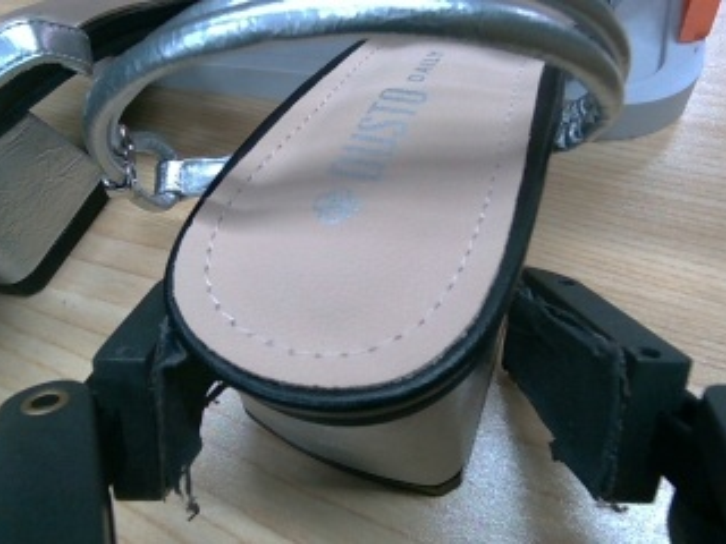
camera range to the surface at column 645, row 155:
14 centimeters
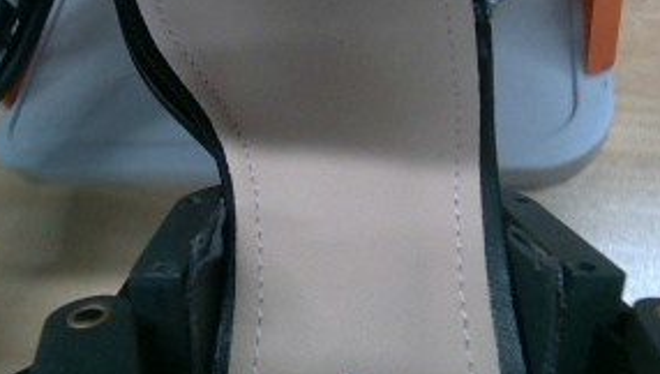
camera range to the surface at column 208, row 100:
9 centimeters
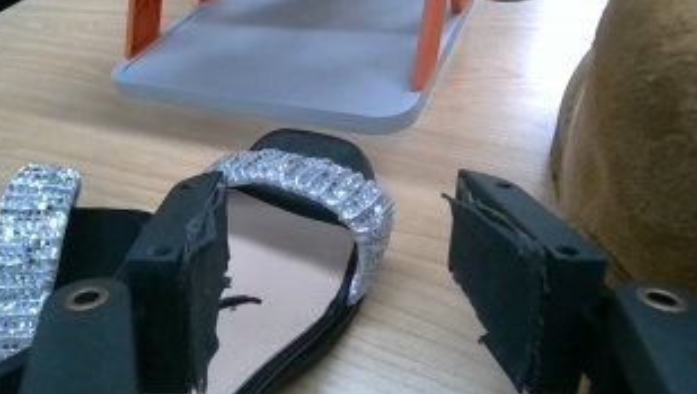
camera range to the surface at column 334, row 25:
38 centimeters
